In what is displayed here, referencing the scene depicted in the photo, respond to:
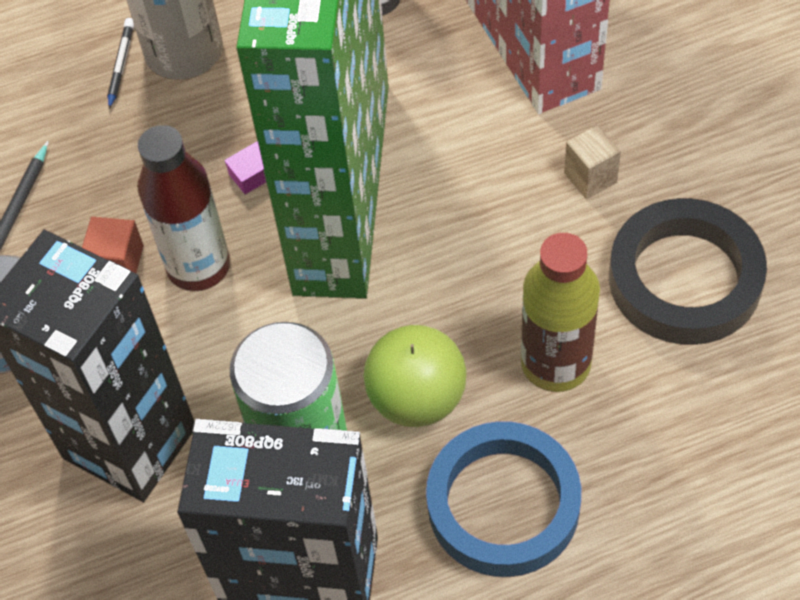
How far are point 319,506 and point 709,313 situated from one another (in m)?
0.353

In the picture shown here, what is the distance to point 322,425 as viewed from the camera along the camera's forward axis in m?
0.964

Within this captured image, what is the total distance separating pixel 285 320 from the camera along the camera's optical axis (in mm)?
1101

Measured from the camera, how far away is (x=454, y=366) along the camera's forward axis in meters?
1.012

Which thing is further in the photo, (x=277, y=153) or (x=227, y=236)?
(x=227, y=236)

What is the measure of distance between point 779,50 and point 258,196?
434 mm

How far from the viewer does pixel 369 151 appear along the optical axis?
108.4cm

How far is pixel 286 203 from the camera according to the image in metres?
1.006

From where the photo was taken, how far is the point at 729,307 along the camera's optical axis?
3.472 feet

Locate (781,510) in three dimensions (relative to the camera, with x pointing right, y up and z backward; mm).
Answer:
(255, -141, -1004)

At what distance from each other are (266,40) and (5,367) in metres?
0.354

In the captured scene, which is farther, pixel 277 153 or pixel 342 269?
pixel 342 269

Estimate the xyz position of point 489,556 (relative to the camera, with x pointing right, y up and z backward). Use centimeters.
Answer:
(5.8, -16.6, -97.3)

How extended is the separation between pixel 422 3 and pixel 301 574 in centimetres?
54.0

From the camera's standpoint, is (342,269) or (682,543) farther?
(342,269)

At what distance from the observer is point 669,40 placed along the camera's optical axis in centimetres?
121.7

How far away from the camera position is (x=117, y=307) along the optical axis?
34.60 inches
